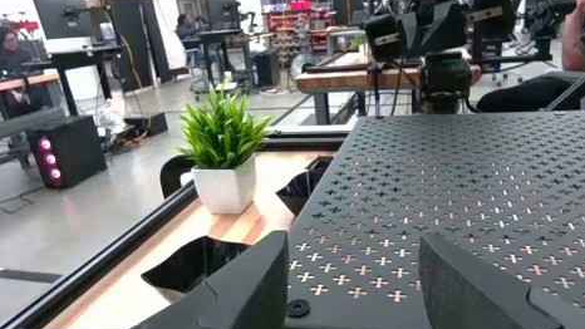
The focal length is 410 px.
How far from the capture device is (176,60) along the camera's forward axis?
4969 mm

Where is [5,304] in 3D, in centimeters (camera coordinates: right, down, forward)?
(-143.5, 70.5, 210.8)

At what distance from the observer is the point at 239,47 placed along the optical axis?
493.9 centimetres

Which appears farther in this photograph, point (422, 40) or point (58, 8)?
point (58, 8)

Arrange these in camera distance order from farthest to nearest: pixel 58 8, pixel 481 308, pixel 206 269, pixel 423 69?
pixel 58 8 > pixel 423 69 > pixel 206 269 > pixel 481 308

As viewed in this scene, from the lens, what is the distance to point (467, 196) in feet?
0.81

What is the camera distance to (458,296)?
0.260 ft

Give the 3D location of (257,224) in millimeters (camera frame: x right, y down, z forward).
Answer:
(-45, 81, 551)

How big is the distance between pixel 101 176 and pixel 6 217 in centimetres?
81.0

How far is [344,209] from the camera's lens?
254 millimetres

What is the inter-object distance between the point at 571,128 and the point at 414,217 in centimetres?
20.2

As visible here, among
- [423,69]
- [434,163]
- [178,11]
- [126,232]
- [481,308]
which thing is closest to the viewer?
[481,308]

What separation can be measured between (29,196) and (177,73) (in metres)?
2.15

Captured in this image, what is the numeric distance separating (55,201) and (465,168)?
12.055 feet

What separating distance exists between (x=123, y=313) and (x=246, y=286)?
1.282 feet

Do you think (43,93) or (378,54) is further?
(43,93)

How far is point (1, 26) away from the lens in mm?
3398

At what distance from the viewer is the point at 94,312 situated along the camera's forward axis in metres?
0.42

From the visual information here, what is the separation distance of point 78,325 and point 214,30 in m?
4.85

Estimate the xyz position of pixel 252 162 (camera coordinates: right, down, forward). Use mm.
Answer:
(-57, -2, 604)

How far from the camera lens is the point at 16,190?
12.076ft

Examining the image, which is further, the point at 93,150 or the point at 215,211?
the point at 93,150

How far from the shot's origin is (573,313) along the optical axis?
0.06 metres
